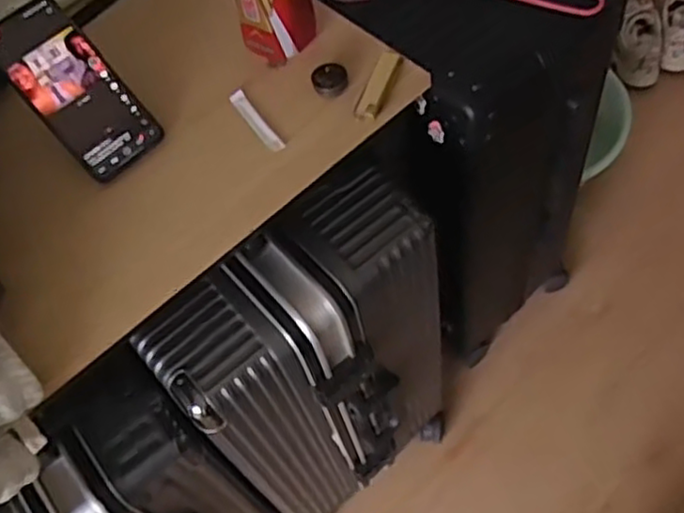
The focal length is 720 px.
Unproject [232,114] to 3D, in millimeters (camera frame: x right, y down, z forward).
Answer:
(-103, -135, 685)

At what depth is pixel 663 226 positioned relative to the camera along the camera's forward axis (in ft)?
4.26

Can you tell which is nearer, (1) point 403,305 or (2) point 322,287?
(2) point 322,287

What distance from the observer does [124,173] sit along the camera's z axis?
0.67 meters

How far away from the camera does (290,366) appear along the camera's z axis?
686mm

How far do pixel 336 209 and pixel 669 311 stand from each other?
2.661ft

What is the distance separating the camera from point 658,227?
130.0 centimetres

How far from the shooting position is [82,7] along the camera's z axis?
0.79 meters

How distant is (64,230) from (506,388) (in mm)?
827

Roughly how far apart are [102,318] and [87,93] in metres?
0.21

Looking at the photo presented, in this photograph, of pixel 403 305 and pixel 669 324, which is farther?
pixel 669 324

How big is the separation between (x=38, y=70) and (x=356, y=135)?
0.29 metres

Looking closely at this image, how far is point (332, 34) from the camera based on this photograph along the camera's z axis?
705mm

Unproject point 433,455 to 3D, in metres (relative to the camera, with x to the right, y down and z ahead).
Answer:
(0.154, 0.333, 1.200)

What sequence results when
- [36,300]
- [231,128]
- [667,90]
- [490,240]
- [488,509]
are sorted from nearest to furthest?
[36,300] → [231,128] → [490,240] → [488,509] → [667,90]

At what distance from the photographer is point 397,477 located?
1200 millimetres

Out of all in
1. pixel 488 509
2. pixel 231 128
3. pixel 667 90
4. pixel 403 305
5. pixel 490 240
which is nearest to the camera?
pixel 231 128

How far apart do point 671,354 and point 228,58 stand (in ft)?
3.13

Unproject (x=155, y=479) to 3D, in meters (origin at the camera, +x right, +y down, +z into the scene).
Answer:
(-0.190, 0.227, 0.739)

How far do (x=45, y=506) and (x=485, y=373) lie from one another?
2.531ft

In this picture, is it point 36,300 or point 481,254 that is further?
point 481,254

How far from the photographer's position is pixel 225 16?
29.60 inches

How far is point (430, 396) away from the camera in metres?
1.05
